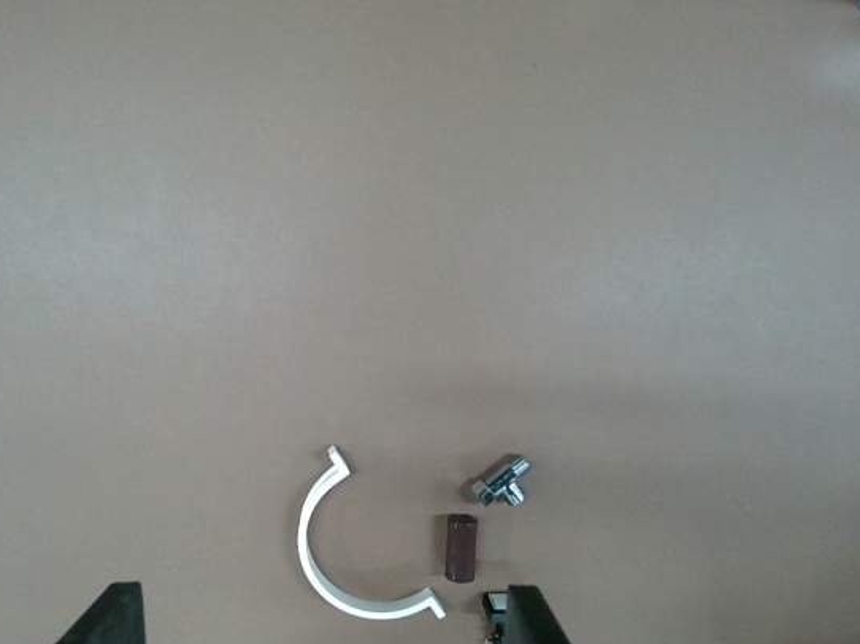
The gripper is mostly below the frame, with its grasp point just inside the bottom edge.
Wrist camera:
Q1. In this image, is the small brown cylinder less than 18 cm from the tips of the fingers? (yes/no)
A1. no

